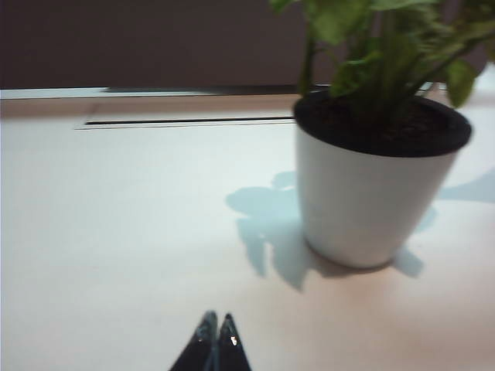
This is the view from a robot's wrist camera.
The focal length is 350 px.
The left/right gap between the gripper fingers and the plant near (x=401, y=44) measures 9.4cm right.
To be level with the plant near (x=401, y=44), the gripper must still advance 15.8cm.
